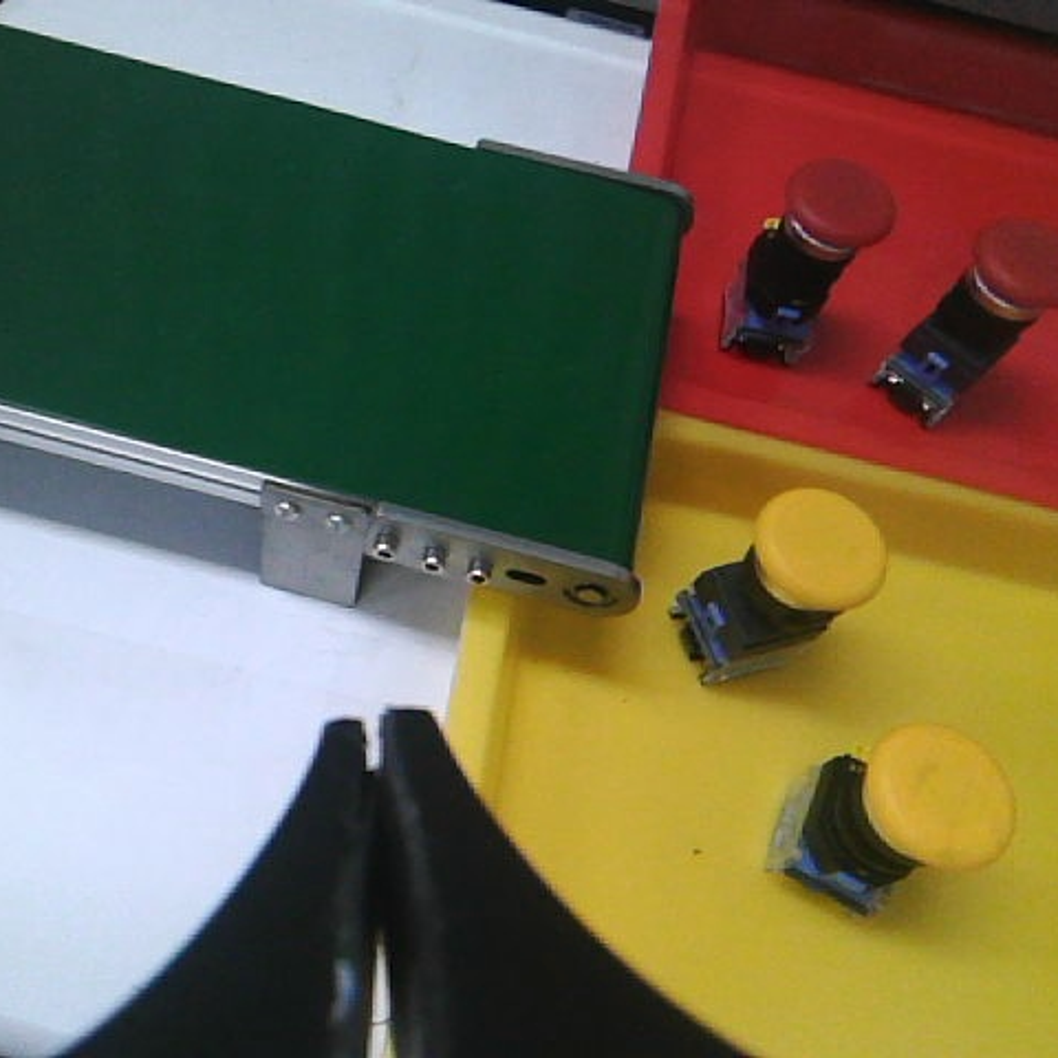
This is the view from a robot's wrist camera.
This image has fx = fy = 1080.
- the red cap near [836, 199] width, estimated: 3.6 cm.
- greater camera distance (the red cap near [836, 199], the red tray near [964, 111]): The red tray.
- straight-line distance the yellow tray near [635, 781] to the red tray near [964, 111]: 37.4 cm.
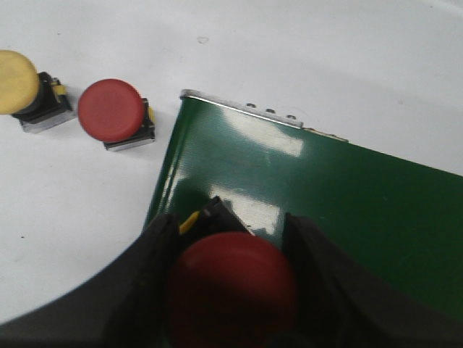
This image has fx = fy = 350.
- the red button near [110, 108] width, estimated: 3.9 cm.
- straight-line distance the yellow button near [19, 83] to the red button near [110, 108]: 5.4 cm.
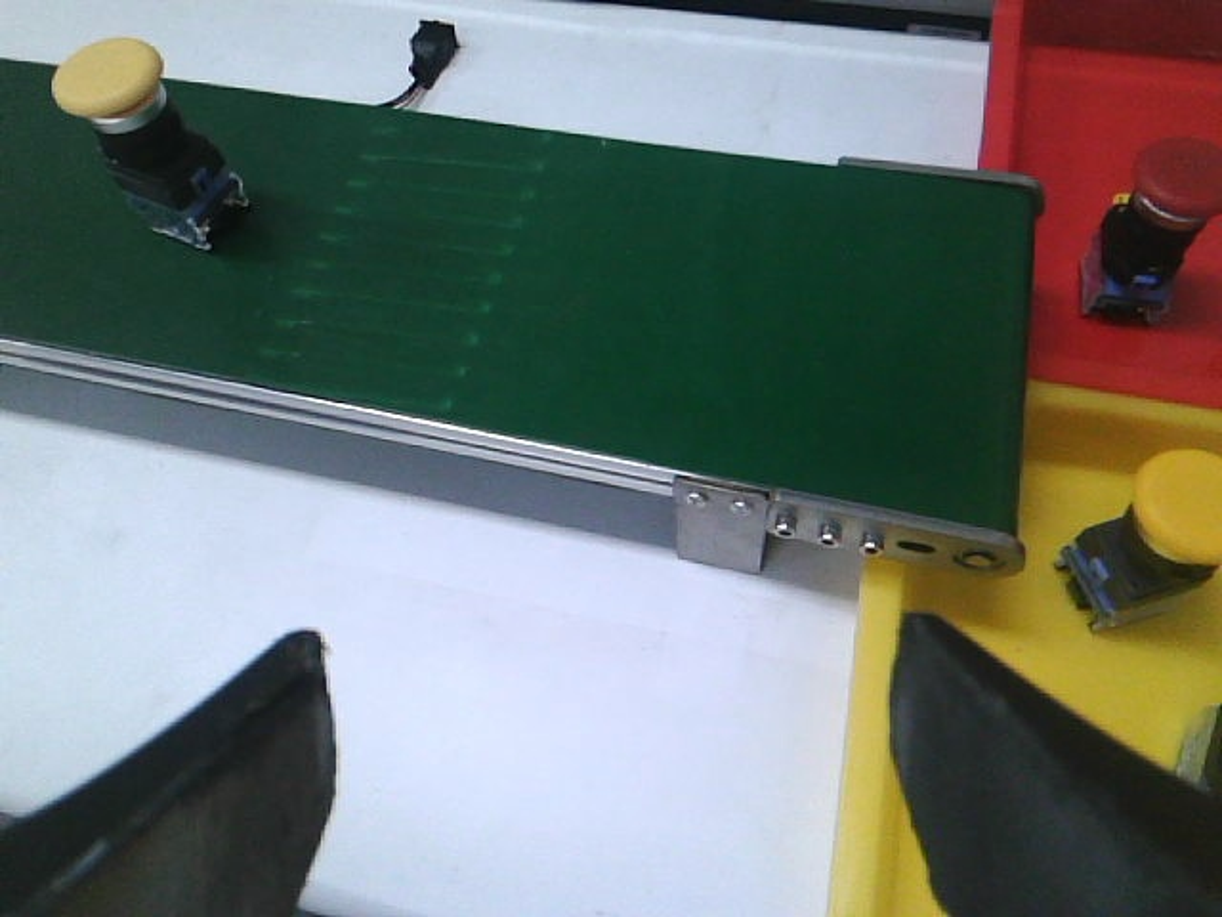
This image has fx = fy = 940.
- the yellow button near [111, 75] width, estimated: 3.9 cm.
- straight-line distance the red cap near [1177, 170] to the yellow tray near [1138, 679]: 18.5 cm.
